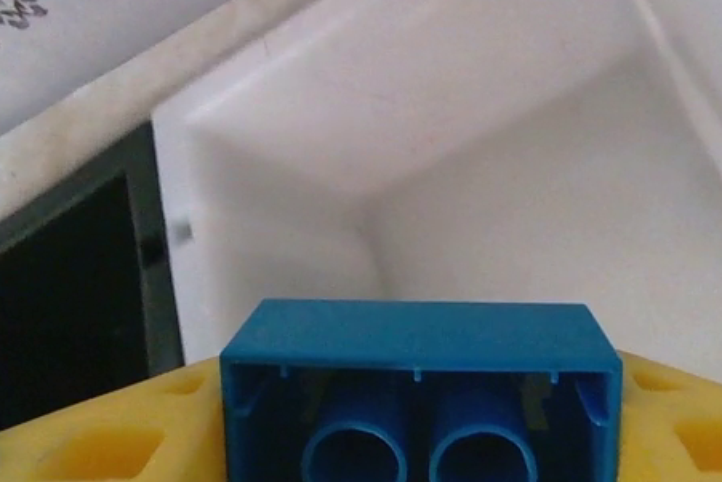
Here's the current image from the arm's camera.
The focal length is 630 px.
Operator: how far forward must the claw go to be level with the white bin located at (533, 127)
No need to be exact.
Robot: Approximately 10 cm
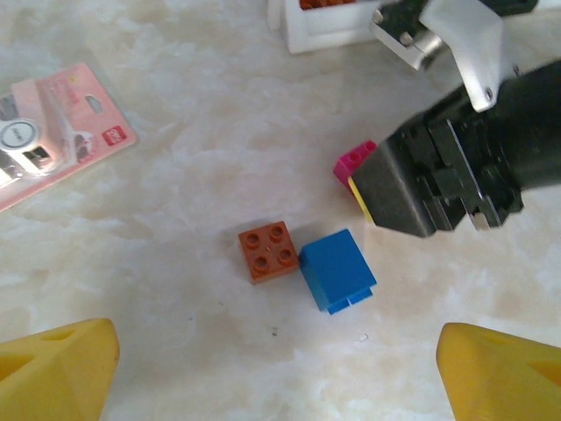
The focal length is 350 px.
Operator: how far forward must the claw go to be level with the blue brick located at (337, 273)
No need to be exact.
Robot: Approximately 10 cm
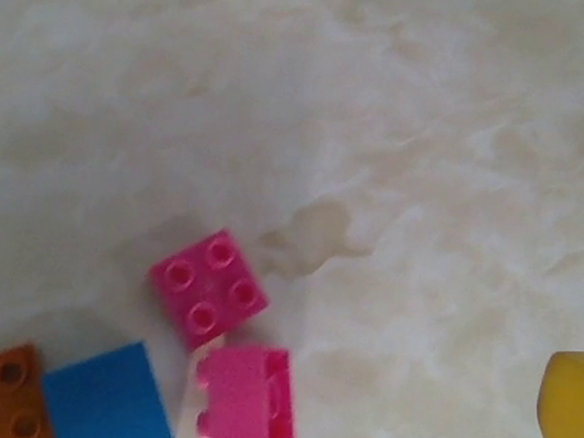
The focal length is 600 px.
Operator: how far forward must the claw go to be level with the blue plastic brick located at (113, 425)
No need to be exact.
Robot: Approximately 5 cm
